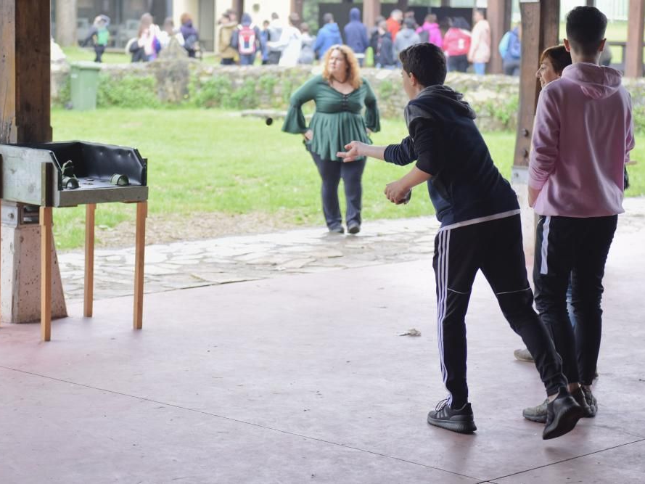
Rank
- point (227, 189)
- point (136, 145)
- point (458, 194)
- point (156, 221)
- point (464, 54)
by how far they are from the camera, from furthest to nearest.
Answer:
point (464, 54)
point (136, 145)
point (227, 189)
point (156, 221)
point (458, 194)

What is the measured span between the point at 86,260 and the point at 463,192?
3.40 metres

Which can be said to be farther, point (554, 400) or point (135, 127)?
point (135, 127)

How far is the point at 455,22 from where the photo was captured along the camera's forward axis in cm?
2909

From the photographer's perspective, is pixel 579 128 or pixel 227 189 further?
pixel 227 189

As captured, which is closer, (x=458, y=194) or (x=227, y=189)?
(x=458, y=194)

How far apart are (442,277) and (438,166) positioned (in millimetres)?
470

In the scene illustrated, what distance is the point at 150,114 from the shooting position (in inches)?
961

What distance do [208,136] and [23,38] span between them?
13.6m

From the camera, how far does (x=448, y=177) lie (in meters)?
4.87

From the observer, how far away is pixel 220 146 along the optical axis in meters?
19.2

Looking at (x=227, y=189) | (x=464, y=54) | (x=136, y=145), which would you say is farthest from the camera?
(x=464, y=54)

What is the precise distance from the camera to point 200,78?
27102 millimetres

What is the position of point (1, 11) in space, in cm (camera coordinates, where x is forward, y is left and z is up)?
(708, 193, 138)

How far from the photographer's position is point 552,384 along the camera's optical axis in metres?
4.91

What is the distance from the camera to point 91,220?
7.43 m

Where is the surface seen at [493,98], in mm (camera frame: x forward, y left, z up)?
(22916, -3318, 2796)

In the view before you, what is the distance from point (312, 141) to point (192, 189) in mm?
3635

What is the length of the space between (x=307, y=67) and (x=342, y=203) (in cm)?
1276

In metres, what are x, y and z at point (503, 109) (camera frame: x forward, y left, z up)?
(22.81, -3.50, 2.57)

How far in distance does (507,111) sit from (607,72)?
59.1 feet

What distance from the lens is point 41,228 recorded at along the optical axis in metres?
6.77

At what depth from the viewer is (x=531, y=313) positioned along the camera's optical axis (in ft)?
16.2
